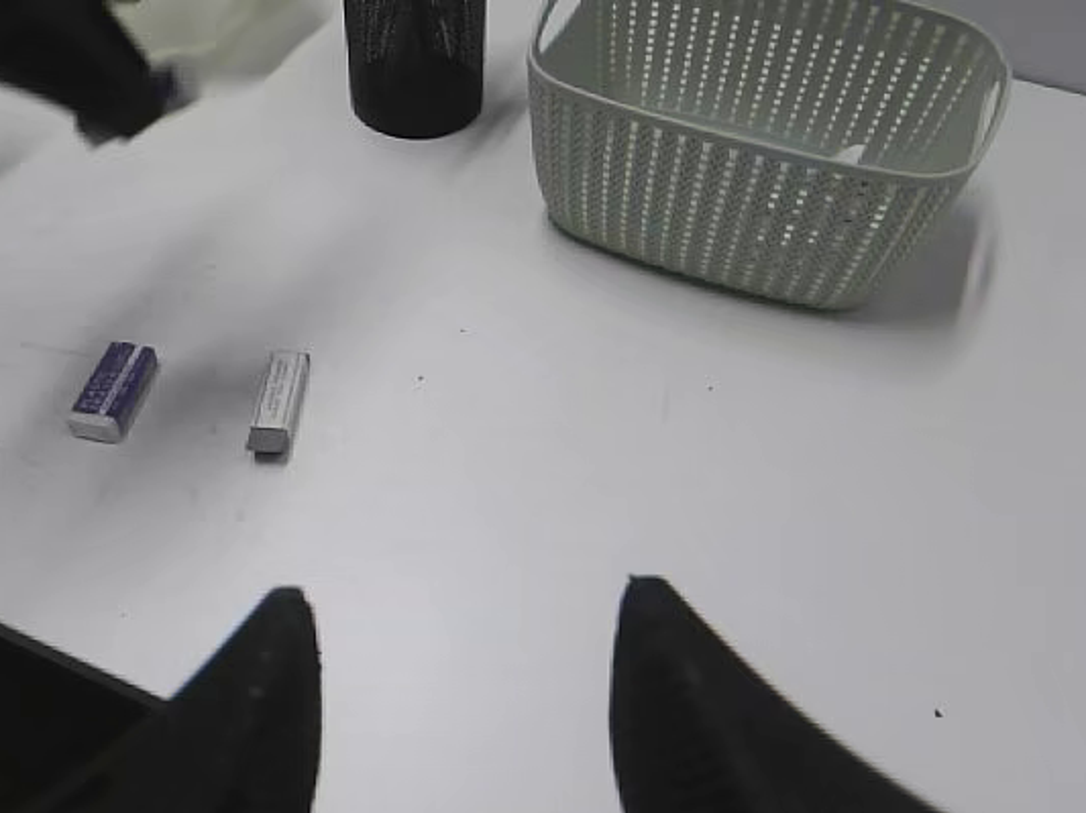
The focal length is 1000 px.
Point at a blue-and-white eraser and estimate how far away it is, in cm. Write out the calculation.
Location: (106, 406)
Endpoints: (89, 439), (137, 344)
Span in the image = √((137 − 89)² + (439 − 344)²) = 106 px
True span ≈ 4.8 cm
Distance = focal length × true span ÷ span in the image = 1000 × 4.8 ÷ 106 = 45.3 cm
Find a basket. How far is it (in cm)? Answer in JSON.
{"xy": [765, 147], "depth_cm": 40.8}
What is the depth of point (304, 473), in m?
0.410
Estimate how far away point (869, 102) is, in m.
0.517
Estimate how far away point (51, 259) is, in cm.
48.5
